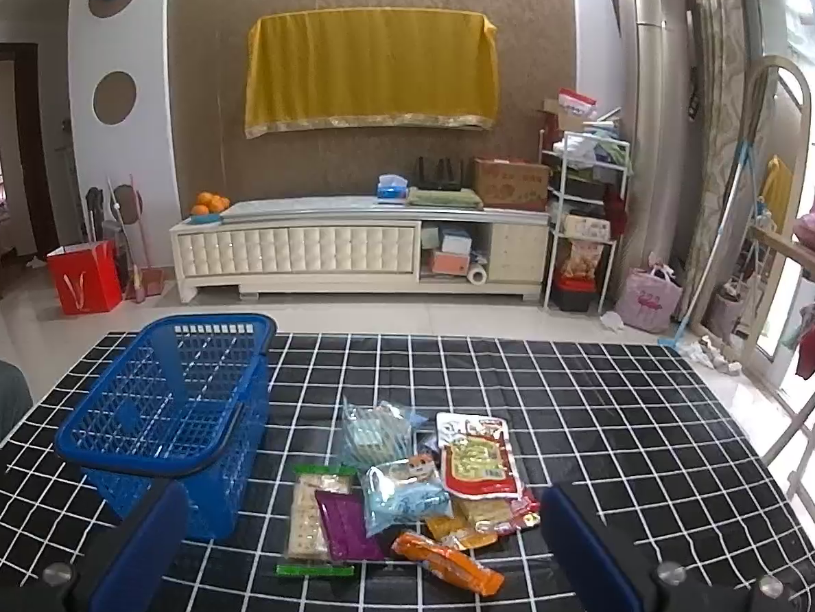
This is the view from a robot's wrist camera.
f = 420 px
**Question:** which is deeper the red-and-yellow pack @ (x=479, y=459) or the empty blue plastic basket @ (x=171, y=411)
Answer in a sentence.
**Answer:** The empty blue plastic basket is the farther one.

**Question:** How far does the black grid-patterned table @ (x=603, y=445) lie from the point of view of this shot? Tell me briefly.
**Answer:** 46.9 centimetres or so.

**Question:** Determine whether the pale blue bag @ (x=404, y=500) is wider than 5 centimetres.
**Answer:** yes

**Question:** What's the depth of the purple bar @ (x=346, y=524) in this frame? Tell me briefly.
**Answer:** 36.6 centimetres from the camera.

**Question:** Which lies at the greater depth: the green-edged cracker pack @ (x=311, y=514) or the orange pack @ (x=449, y=562)? Answer in a sentence.
**Answer:** It's the green-edged cracker pack.

